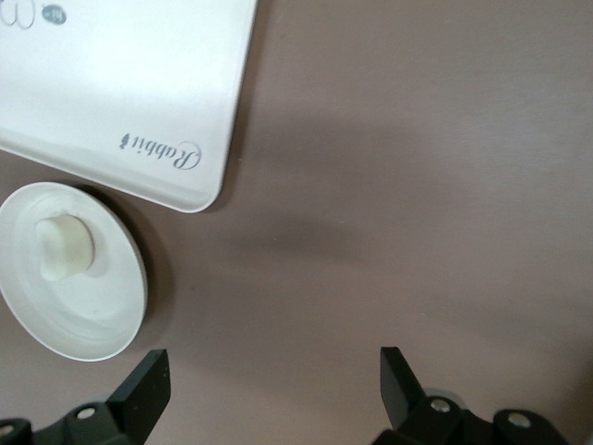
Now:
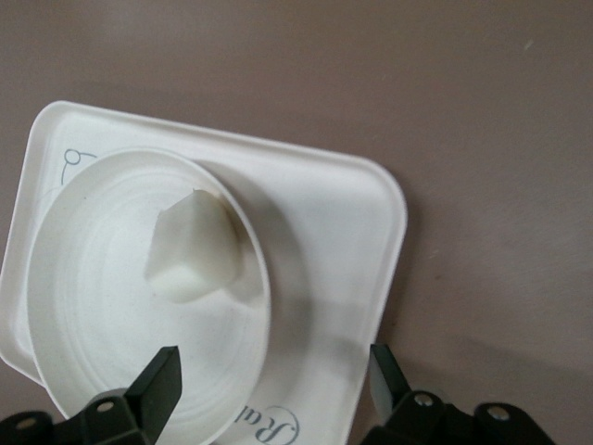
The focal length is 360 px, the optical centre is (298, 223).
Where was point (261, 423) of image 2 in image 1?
[176, 155]
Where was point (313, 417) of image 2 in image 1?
[209, 144]
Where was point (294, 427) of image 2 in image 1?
[197, 154]
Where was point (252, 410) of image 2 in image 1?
[170, 147]
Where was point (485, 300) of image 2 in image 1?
[311, 46]
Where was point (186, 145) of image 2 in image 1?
out of view
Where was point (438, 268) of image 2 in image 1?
[283, 27]
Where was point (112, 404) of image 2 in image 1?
on the gripper
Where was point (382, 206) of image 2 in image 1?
out of view
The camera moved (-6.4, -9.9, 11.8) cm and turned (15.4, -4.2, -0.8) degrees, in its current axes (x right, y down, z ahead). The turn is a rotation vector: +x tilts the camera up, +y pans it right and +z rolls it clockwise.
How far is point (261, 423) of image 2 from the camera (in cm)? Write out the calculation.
In image 1: (176, 155)
Lens distortion: small
Without the rotation = (176, 155) rotated by (-15.4, 4.2, 0.8) degrees = (207, 252)
Disparity in y = 252 - 423 = -171 px
Pixels from centre = 252 - 223 = 29 px
Depth = (focal length · move down - pixels from centre · move ahead) / disparity = (360 · (-9.9) - 29 · 11.8) / (-171) = (-3564 - 342.2) / (-171) = -3906.2 / (-171) = 22.8 cm
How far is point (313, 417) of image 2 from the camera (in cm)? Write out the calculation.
In image 1: (209, 144)
Lens distortion: small
Without the rotation = (209, 144) rotated by (-15.4, 4.2, 0.8) degrees = (239, 241)
Disparity in y = 241 - 417 = -176 px
Pixels from centre = 241 - 223 = 18 px
Depth = (focal length · move down - pixels from centre · move ahead) / disparity = (360 · (-9.9) - 18 · 11.8) / (-176) = (-3564 - 212.4) / (-176) = -3776.4 / (-176) = 21.5 cm
